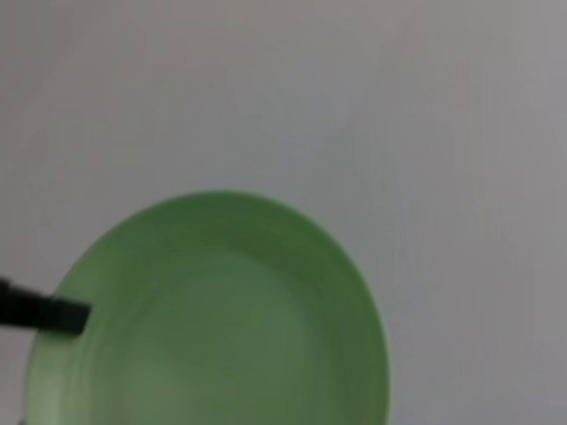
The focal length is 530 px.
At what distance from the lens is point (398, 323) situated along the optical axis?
58.4 cm

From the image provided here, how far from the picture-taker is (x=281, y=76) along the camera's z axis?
2.409 feet

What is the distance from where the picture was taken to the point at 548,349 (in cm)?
54.7

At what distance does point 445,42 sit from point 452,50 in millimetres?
15

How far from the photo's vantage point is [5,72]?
2.485 ft

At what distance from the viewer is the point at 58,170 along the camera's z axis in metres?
0.714

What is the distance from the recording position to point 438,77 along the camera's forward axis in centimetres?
71.4

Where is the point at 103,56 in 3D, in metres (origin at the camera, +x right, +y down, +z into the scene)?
(-0.260, -0.220, 0.755)

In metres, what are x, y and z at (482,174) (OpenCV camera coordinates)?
(0.233, -0.047, 0.652)

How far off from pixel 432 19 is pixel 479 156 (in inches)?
8.41

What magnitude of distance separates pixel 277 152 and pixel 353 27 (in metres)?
0.212

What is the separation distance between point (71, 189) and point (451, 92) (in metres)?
0.512

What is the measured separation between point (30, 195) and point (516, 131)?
24.52 inches

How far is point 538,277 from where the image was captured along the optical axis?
0.583 metres

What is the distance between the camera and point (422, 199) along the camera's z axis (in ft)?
2.129

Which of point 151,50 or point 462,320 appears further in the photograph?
point 151,50

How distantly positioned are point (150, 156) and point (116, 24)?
20.9 centimetres

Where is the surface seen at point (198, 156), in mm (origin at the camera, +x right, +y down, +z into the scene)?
(-121, -76, 708)

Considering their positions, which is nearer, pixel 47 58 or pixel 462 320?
pixel 462 320

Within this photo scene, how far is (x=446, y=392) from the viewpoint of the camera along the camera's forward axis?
54.5cm
